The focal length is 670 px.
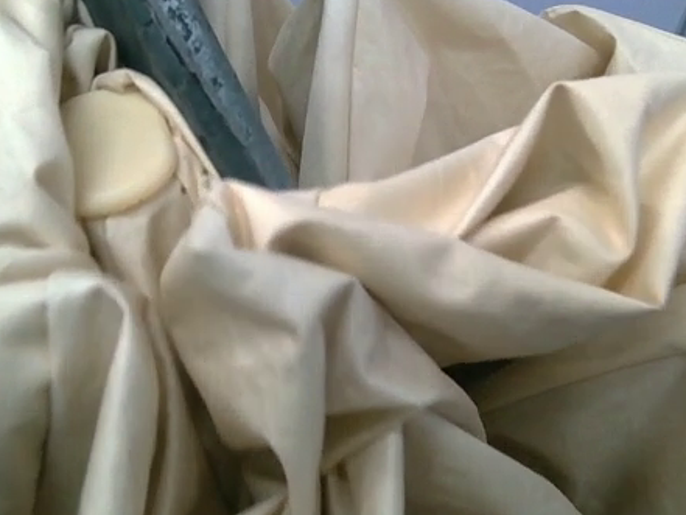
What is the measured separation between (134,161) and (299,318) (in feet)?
0.079

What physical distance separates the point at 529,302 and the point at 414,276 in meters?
0.012

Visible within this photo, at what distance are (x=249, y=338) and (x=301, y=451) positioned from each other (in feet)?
0.037

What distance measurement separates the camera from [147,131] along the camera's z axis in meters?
0.070

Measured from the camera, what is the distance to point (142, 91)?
0.073m

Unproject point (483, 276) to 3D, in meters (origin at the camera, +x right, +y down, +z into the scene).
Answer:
(0.014, 0.002, 0.067)

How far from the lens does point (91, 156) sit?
6.8cm

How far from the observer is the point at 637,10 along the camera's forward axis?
76.1cm

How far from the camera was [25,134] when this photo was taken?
6.1 centimetres

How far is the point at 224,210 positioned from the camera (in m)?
0.062

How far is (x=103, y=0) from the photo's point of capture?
0.082m

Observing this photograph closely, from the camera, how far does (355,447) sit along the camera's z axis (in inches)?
2.56

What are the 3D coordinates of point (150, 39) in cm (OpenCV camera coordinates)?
(-2.2, -2.5, 7.6)

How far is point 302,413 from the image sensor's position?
0.061 metres

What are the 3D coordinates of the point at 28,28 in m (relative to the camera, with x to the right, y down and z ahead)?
(-0.035, -0.025, 0.073)
